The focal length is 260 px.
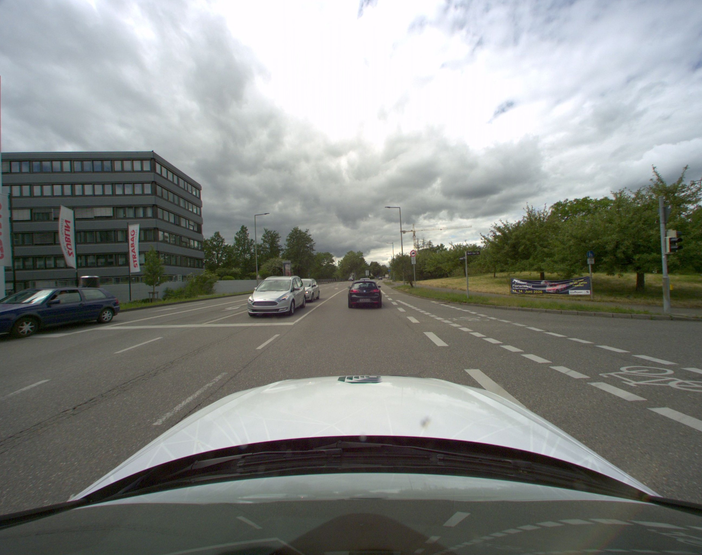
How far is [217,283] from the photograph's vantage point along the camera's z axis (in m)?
34.7

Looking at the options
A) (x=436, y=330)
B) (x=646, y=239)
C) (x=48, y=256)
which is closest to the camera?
(x=436, y=330)

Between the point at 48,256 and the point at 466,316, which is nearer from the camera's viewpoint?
the point at 466,316

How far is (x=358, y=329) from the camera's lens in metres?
7.81

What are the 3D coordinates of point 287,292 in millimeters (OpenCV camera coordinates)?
(-2715, 614, 11318)

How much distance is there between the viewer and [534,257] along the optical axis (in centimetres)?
2029

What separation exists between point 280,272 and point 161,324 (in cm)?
4146

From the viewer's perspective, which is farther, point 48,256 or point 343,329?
point 48,256

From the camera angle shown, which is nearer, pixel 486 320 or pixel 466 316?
pixel 486 320

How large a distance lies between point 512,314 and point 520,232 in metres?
16.9

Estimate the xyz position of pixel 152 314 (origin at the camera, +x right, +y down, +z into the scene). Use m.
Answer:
(-9.47, 1.74, 12.76)

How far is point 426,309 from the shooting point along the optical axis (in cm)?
1222

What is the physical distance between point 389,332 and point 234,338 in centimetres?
417

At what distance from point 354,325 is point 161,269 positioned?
1016 inches

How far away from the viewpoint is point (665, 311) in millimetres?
9730

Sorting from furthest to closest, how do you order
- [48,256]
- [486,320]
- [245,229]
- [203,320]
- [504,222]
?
1. [245,229]
2. [48,256]
3. [504,222]
4. [203,320]
5. [486,320]

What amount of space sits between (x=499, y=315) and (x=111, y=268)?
48.6m

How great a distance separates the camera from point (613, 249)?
43.5 ft

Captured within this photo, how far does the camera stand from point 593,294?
1456 cm

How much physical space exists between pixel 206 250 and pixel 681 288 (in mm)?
81535

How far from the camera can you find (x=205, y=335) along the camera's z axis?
24.6 ft

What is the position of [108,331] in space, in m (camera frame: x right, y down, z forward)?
(-7.52, 1.67, 8.34)

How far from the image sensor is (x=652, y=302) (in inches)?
494
